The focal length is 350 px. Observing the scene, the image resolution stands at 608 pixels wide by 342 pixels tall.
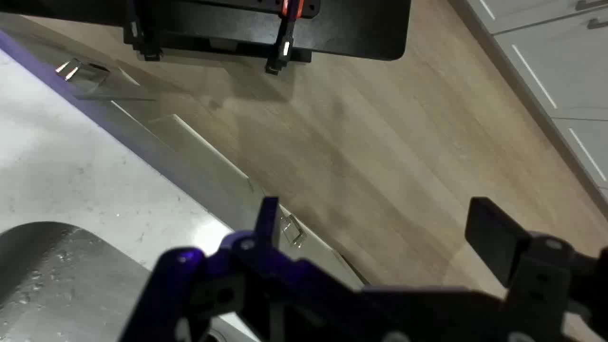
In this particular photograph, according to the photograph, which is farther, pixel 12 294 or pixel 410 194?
pixel 410 194

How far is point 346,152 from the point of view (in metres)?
1.46

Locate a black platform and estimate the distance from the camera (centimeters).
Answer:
(351, 29), 54.9 centimeters

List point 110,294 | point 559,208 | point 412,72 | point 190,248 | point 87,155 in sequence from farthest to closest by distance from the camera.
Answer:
point 559,208 → point 412,72 → point 110,294 → point 87,155 → point 190,248

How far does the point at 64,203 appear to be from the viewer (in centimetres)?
36.5

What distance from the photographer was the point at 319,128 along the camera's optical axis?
1.40 meters

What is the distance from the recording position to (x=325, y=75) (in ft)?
4.48

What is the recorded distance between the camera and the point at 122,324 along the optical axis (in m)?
0.64

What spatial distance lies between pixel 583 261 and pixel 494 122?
5.573 ft

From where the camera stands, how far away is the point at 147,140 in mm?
488

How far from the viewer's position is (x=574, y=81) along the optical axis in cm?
131.6

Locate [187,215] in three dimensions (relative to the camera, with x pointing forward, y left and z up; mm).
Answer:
(396, 136, -50)

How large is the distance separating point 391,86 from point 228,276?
143.8 centimetres

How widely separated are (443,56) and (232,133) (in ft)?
3.08

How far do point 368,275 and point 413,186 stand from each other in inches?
17.99

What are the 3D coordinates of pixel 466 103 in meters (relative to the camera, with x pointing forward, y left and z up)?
(1.548, -0.707, 0.302)

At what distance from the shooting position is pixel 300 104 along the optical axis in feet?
4.48

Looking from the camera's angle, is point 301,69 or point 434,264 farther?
point 434,264
